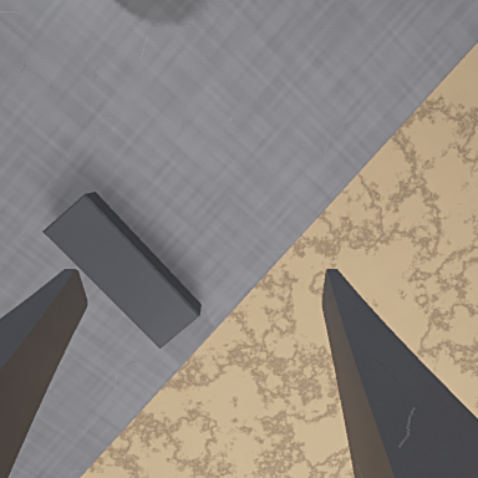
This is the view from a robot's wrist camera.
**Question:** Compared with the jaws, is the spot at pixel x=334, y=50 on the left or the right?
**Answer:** For the spot at pixel x=334, y=50, it's right.

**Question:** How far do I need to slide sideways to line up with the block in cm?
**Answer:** From here, 5.7 cm left.

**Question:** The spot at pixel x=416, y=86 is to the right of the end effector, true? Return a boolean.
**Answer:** True

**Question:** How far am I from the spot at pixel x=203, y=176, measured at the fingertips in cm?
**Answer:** 12.1 cm in a straight line.

